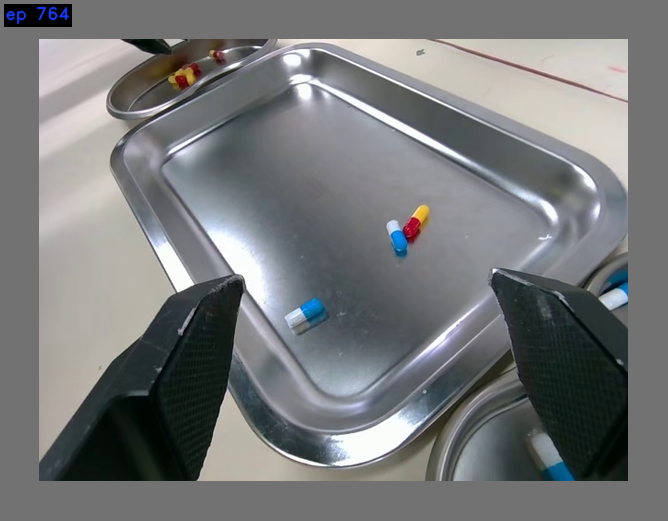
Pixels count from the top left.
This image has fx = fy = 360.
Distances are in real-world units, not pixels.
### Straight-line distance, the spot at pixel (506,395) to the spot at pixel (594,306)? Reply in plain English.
That's roughly 7.7 cm.

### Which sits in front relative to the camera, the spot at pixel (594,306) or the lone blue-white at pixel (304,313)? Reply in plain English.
The nearer one is the spot at pixel (594,306).

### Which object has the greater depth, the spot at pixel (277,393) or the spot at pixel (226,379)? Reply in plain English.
Looks like the spot at pixel (277,393).

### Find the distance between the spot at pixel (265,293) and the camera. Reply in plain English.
It's roughly 19.8 cm from the lens.

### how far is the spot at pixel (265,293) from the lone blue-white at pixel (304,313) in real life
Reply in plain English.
About 2.9 cm.

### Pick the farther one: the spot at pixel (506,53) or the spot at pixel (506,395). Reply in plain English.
The spot at pixel (506,53) is more distant.

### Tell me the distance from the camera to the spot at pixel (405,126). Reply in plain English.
The camera is 26.0 cm from the spot at pixel (405,126).

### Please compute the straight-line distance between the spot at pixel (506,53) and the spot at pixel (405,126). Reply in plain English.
Approximately 11.9 cm.

